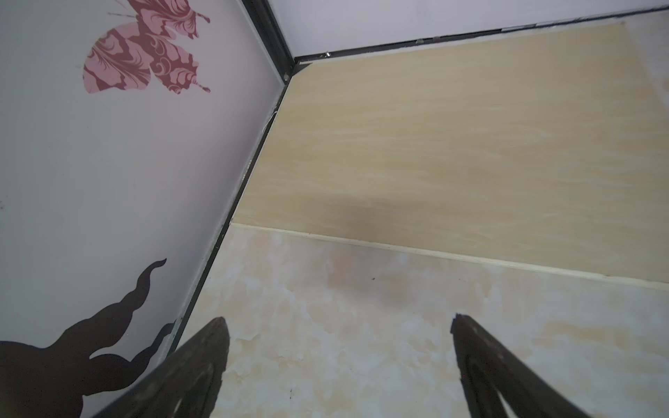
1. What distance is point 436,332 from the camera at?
19.8 cm
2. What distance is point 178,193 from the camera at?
32.5 cm
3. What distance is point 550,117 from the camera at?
25.4 cm
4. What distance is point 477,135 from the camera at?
27.0 cm
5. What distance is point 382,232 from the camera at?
25.1 cm
